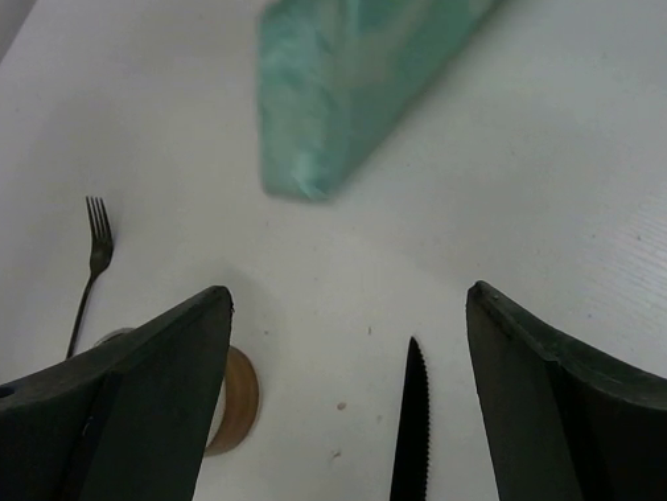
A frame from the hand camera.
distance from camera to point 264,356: 34.1 cm
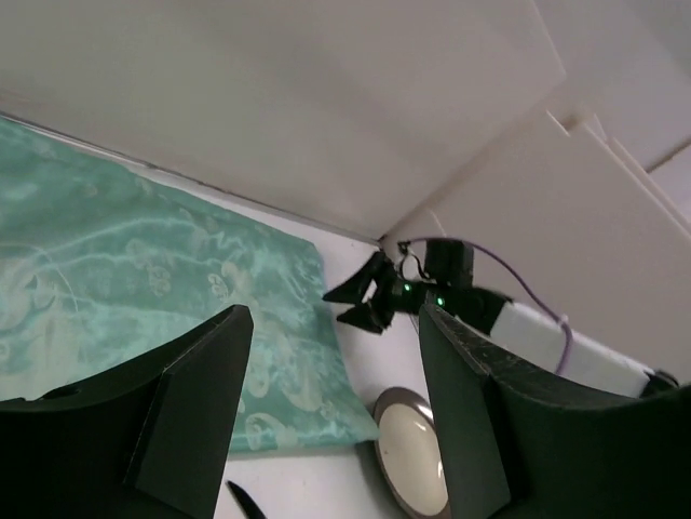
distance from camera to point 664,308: 72.4 cm
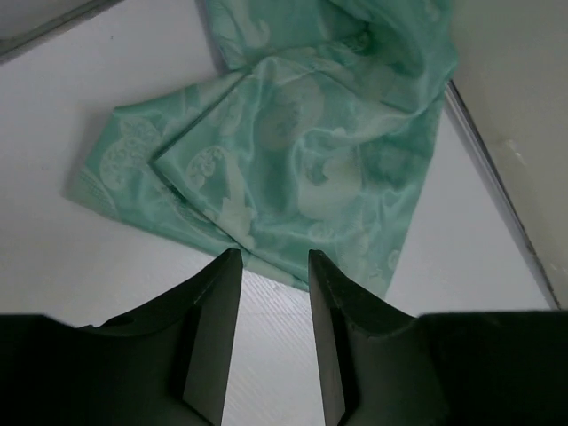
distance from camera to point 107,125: 21.8 cm
